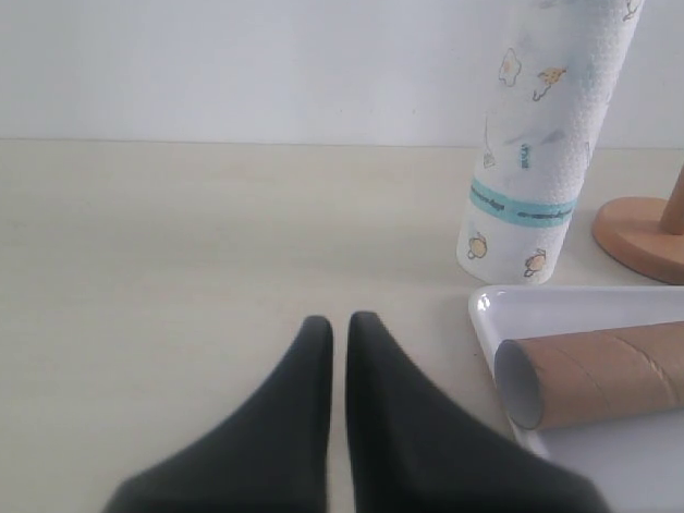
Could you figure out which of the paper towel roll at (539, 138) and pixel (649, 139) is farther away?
Pixel (649, 139).

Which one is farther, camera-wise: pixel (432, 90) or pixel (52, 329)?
Pixel (432, 90).

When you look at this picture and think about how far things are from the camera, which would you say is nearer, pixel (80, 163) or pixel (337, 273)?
Pixel (337, 273).

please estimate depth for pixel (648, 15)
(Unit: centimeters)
About 59.6 cm.

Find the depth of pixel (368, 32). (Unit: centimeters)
About 59.3 cm.

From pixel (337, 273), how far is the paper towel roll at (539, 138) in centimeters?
About 18.4 cm.

